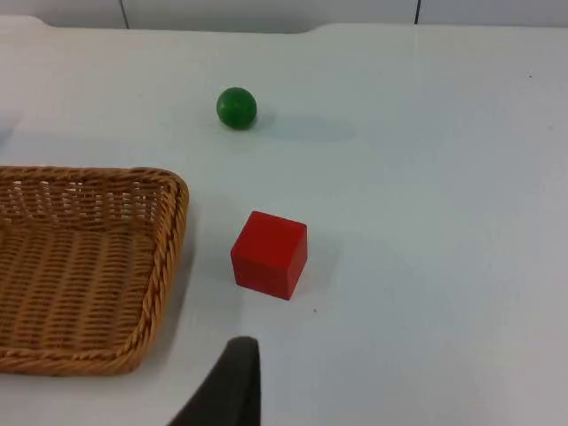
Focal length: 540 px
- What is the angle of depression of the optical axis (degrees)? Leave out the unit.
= 48
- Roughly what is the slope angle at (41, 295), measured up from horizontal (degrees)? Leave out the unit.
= 3
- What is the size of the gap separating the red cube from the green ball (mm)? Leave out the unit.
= 162
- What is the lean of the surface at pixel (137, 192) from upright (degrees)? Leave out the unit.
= 22
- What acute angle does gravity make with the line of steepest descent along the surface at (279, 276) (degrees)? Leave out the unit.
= 1
